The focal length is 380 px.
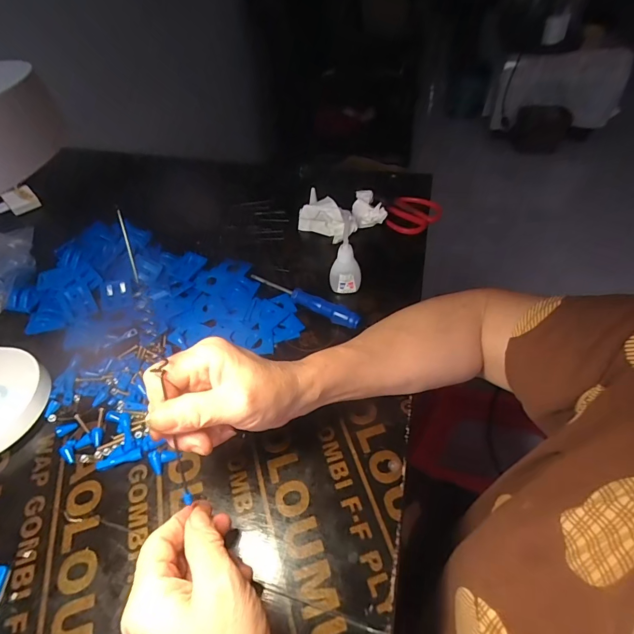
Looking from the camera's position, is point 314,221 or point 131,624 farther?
point 314,221

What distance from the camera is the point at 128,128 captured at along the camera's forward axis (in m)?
1.042

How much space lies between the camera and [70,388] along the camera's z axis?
0.387m

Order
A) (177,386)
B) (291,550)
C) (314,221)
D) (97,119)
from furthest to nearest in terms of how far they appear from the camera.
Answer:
(97,119) → (314,221) → (291,550) → (177,386)

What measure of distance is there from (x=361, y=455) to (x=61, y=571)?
24.1cm

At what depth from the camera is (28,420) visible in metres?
0.360

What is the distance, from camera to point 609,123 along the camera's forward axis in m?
2.059

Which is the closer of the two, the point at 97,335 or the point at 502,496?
the point at 502,496

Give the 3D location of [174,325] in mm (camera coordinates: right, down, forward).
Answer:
(-160, 10, 433)

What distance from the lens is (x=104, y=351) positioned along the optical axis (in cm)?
41.5

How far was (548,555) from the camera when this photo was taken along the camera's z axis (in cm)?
22.4

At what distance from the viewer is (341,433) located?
1.129 ft

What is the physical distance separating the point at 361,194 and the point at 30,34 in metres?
0.960

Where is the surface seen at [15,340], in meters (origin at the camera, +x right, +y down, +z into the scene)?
(-0.339, 0.027, 0.433)

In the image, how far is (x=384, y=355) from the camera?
323 mm

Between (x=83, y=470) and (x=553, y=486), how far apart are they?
36.5 centimetres

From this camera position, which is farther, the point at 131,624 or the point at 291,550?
the point at 291,550

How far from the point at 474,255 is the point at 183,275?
1472mm

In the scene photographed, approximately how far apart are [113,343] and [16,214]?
375mm

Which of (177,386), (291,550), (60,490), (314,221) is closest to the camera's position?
(177,386)

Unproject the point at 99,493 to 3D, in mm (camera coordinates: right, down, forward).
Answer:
(-181, 147, 320)

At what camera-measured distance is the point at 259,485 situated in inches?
12.54

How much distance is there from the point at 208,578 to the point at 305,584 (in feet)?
0.303
